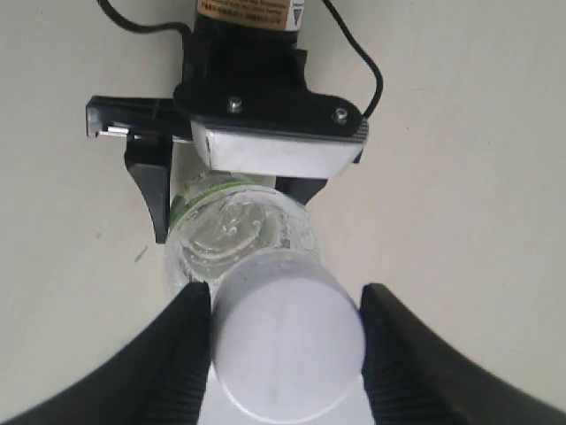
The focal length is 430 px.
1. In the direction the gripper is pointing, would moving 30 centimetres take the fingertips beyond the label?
yes
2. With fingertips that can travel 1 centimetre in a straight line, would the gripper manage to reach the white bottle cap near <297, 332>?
no
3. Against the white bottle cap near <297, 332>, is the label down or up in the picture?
up
